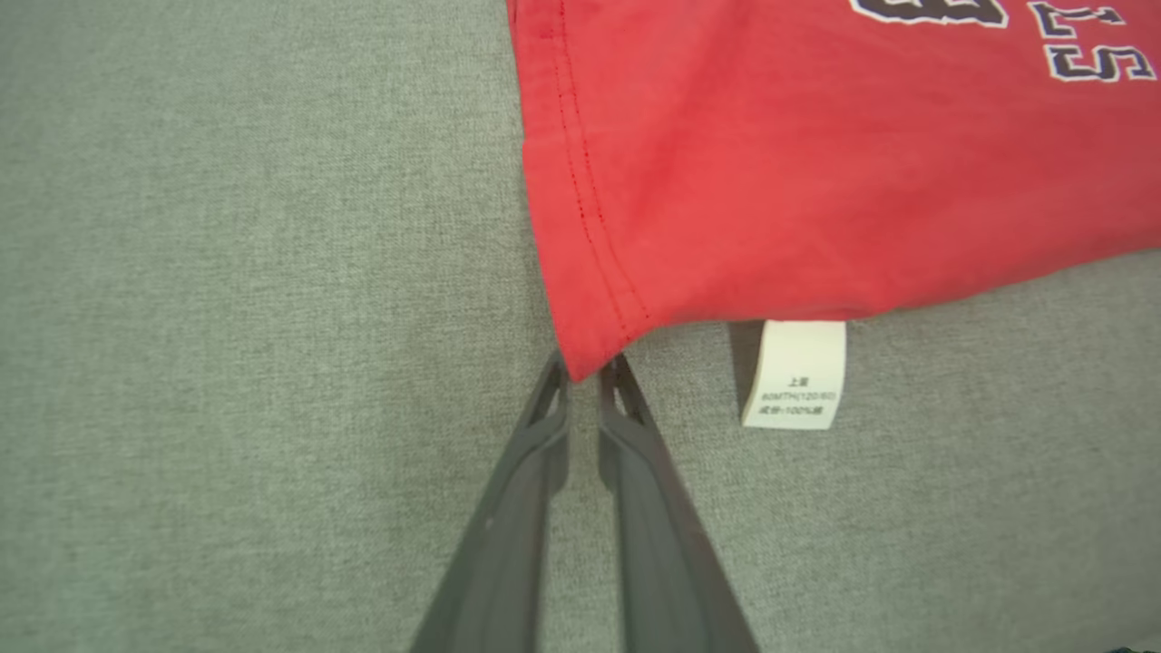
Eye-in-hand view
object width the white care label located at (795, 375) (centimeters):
2.3
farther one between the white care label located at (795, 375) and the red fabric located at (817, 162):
red fabric
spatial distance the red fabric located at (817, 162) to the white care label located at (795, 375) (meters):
0.067
